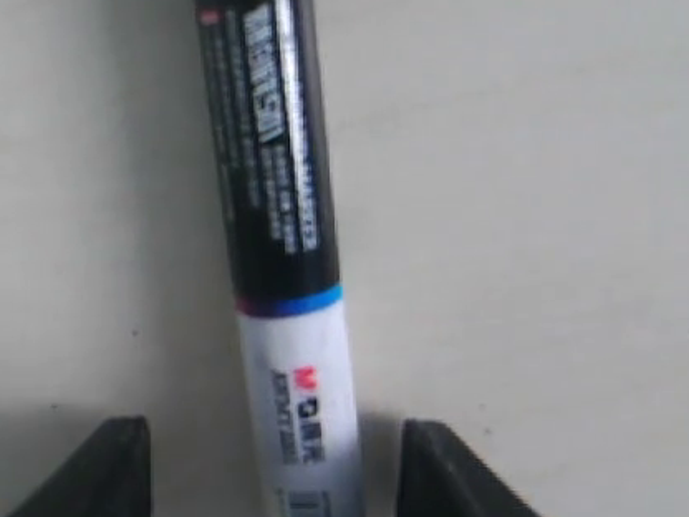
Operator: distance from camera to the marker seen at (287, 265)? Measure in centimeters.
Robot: 9.8 cm
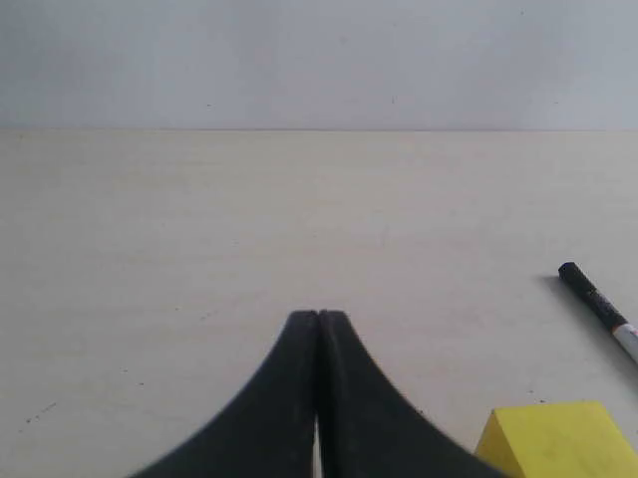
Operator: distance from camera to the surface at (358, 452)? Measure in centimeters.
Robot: 6.4 cm
